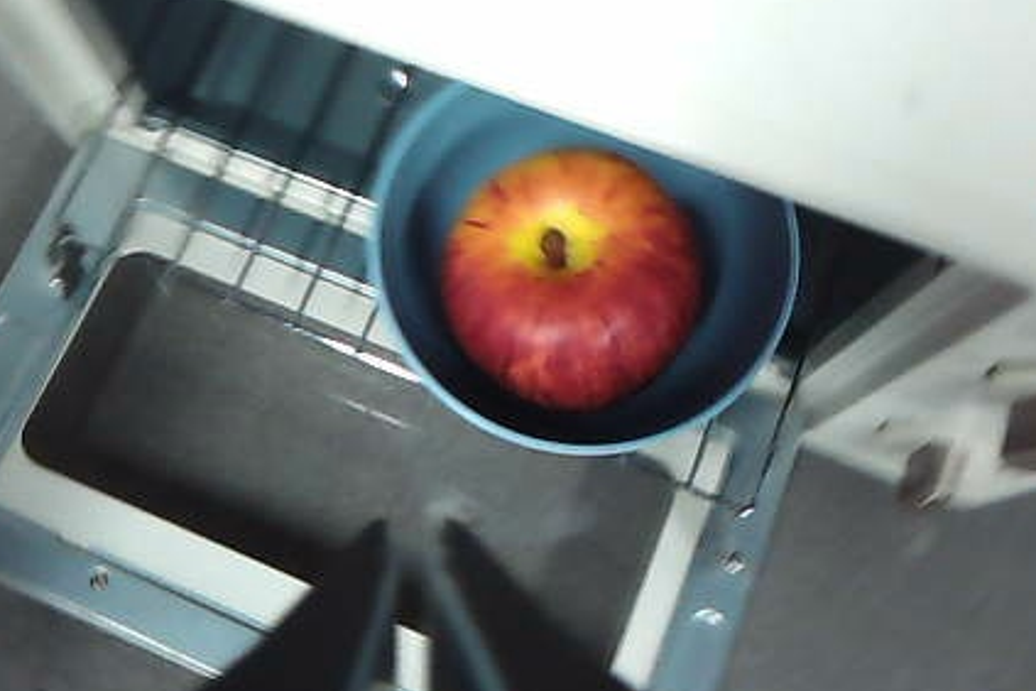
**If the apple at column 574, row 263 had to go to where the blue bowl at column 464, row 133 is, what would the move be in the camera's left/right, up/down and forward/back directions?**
0.029 metres to the left, then 0.038 metres up, then 0.013 metres forward

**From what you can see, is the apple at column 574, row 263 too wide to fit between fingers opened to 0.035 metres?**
yep

